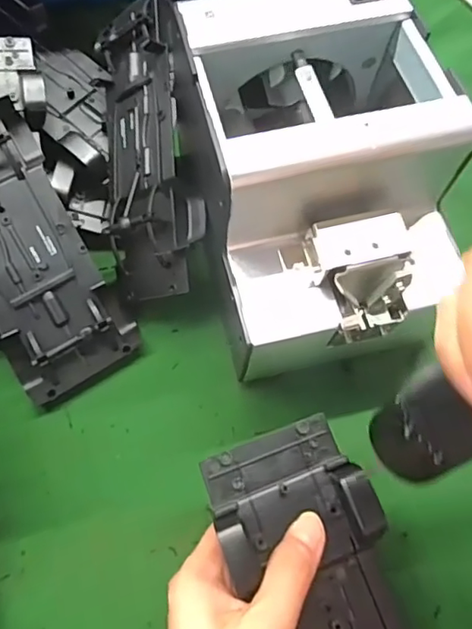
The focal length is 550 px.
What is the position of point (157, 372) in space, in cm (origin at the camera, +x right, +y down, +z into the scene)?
(-5.1, 3.3, 35.1)

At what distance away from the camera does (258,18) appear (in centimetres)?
27.2

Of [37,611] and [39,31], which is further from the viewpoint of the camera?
[39,31]

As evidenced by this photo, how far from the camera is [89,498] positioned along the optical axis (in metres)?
0.330

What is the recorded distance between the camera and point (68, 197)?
34.9 cm

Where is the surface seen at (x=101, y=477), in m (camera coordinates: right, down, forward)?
(-0.080, 0.092, 0.333)

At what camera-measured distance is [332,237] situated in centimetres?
27.5

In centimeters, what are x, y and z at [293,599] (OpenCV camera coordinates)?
(2.3, 12.1, 26.4)

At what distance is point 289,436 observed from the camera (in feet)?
0.992

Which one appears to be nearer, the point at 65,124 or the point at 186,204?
the point at 186,204

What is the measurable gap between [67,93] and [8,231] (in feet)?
0.391

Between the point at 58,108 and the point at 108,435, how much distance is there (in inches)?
8.89

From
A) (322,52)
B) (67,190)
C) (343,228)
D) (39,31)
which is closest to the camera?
(343,228)

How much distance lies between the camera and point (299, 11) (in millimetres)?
275

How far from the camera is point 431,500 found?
0.335m

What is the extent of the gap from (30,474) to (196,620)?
127 mm

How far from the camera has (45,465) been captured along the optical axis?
1.082ft

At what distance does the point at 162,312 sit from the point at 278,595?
0.572ft

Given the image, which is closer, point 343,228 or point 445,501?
point 343,228

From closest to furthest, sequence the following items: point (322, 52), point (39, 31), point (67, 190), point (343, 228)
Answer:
point (343, 228) < point (322, 52) < point (67, 190) < point (39, 31)

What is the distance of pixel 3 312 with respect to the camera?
0.320m

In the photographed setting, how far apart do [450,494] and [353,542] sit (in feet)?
0.243

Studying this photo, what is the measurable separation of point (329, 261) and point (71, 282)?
0.522 ft
